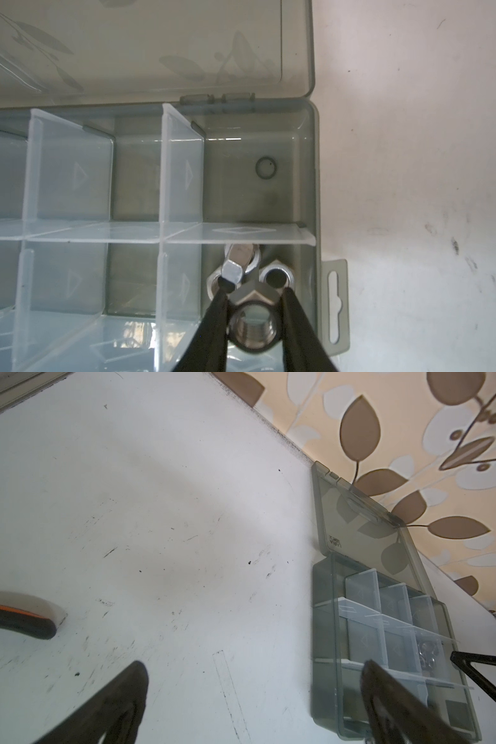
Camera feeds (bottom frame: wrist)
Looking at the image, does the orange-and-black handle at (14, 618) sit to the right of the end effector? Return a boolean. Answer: false
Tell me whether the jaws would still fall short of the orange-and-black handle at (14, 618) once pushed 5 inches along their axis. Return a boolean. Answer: false
